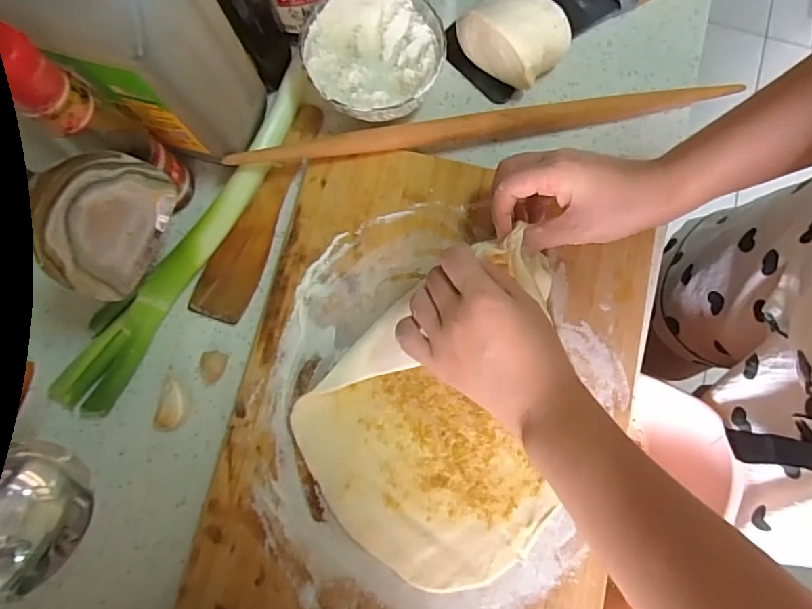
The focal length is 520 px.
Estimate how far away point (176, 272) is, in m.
0.421
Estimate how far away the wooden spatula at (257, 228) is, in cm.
44.8
